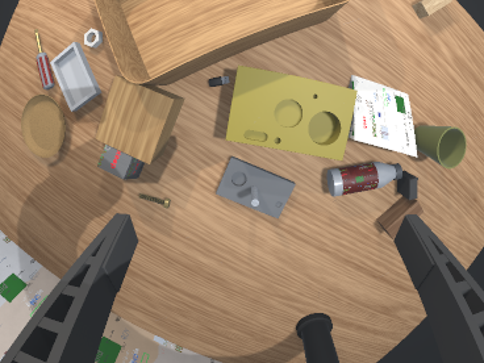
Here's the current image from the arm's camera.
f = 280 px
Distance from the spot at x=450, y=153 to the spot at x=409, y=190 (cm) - 10.6 centimeters
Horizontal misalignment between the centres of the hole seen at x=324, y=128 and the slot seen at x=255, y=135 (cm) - 10.6 centimeters
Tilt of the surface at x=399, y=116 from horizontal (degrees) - 37 deg
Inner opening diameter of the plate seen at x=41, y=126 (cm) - 13.0 centimeters
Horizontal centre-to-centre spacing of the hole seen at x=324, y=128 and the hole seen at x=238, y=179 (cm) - 16.3 centimeters
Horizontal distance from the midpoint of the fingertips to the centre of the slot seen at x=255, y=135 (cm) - 1.7 centimeters
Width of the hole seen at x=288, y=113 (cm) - 4.3 centimeters
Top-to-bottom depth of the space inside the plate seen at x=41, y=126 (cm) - 1.5 centimeters
